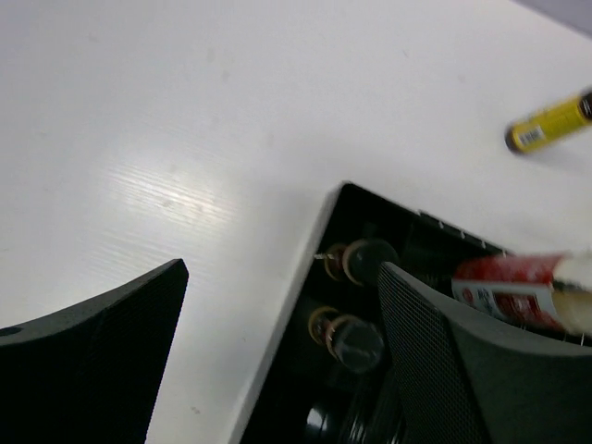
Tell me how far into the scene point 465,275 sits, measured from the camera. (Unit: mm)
About 373mm

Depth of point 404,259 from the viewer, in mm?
About 408mm

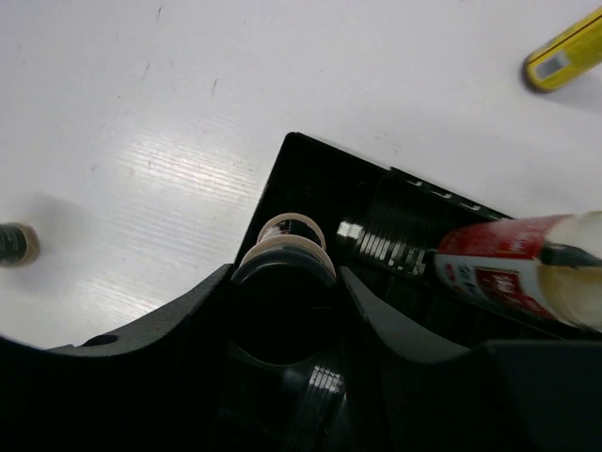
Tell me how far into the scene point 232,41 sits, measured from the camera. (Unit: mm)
About 346mm

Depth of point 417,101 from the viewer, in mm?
About 356mm

